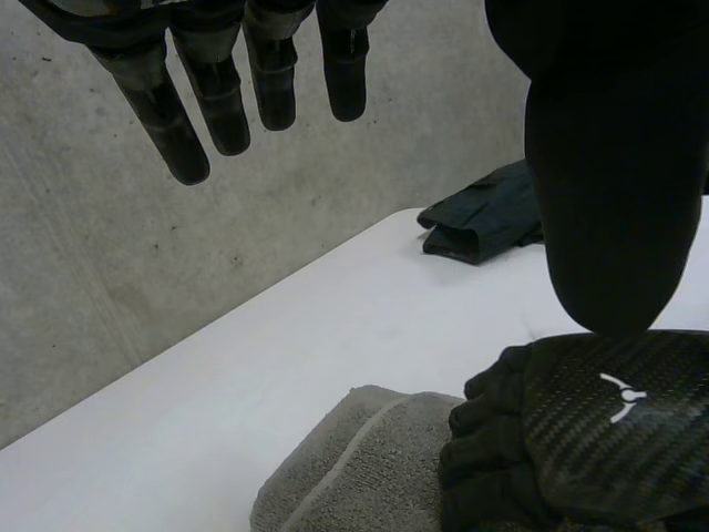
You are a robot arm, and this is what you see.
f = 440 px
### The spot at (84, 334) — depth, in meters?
0.604 m.

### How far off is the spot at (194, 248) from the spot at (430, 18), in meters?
0.829 m.

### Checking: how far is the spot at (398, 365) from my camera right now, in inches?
18.1 in.

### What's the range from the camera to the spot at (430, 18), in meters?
1.074 m.

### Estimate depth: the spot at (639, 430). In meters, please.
0.168 m.

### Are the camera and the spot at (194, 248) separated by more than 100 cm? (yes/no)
No.

